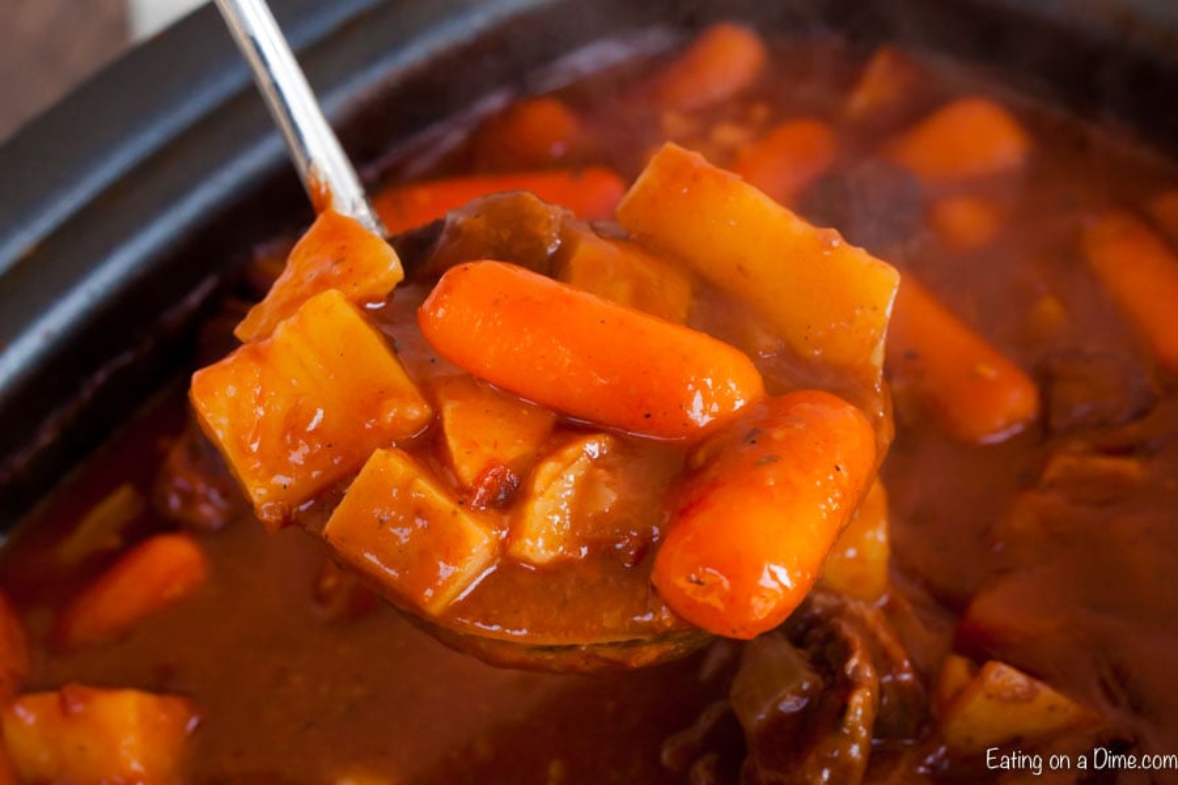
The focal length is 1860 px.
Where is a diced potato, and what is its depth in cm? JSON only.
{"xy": [767, 258], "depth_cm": 26.1}
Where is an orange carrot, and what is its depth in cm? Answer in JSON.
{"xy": [585, 353], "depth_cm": 24.7}
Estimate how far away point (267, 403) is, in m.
0.25
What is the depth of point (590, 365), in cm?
24.7
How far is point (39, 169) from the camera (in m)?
0.32
